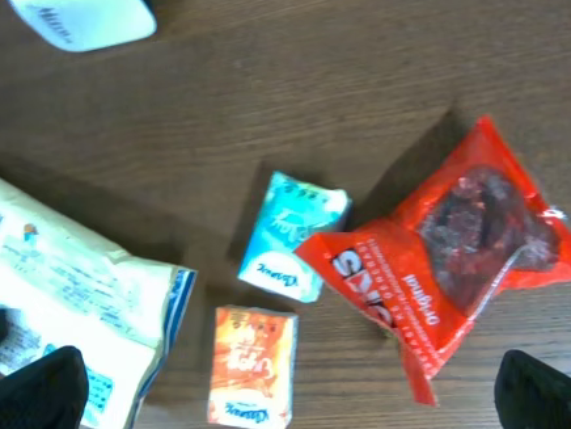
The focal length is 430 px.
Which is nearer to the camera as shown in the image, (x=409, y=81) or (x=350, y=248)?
(x=350, y=248)

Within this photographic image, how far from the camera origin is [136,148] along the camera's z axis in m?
0.333

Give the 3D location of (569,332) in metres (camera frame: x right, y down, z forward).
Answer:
(0.176, 0.073, 0.260)

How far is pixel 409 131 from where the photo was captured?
0.291 meters

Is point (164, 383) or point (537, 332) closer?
point (537, 332)

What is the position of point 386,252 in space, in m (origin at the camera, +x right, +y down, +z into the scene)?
(0.059, 0.022, 0.247)

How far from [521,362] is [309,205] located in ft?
0.624

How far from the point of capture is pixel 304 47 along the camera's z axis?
12.31 inches

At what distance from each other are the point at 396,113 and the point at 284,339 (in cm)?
16.9

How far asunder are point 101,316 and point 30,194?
13.5cm

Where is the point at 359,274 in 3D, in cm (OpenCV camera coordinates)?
(4.3, 3.5, 24.6)

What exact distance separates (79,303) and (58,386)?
22.8 centimetres

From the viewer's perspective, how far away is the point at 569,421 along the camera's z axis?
2.78 inches

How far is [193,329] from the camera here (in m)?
0.310

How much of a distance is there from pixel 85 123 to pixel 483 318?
0.330m

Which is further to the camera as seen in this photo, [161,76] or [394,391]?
[161,76]

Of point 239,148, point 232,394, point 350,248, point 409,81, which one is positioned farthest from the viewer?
point 239,148

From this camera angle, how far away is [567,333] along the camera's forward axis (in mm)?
260

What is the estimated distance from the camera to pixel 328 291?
29.2 cm

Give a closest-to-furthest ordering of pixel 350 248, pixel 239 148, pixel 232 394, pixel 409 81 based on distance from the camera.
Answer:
pixel 350 248 → pixel 232 394 → pixel 409 81 → pixel 239 148

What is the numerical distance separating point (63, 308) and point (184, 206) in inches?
4.26

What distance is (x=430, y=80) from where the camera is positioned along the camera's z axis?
0.957ft

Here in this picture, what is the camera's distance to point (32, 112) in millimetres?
357
